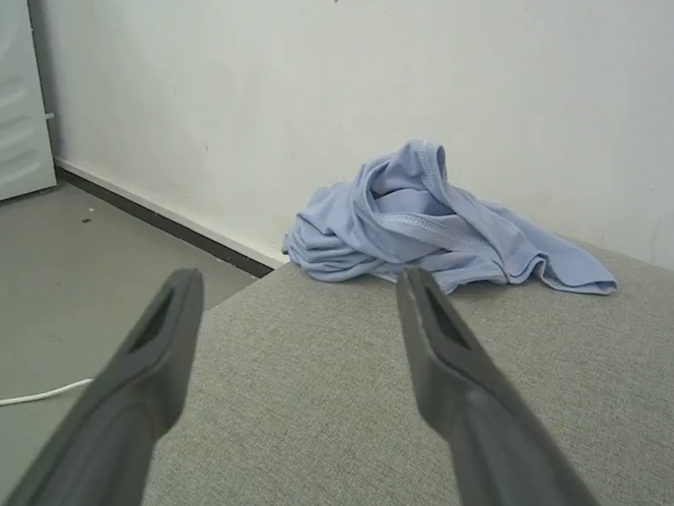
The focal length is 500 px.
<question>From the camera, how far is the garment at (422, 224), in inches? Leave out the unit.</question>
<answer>15.3</answer>
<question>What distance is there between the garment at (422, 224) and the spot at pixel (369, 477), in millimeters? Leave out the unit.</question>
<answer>184</answer>
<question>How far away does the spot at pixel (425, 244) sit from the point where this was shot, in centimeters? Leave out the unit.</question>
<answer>40.6</answer>
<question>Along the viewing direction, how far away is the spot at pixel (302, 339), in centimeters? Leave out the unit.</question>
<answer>38.0</answer>
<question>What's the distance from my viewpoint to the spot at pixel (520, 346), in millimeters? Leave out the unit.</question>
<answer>368</answer>
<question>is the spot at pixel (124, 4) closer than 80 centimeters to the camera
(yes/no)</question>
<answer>No</answer>
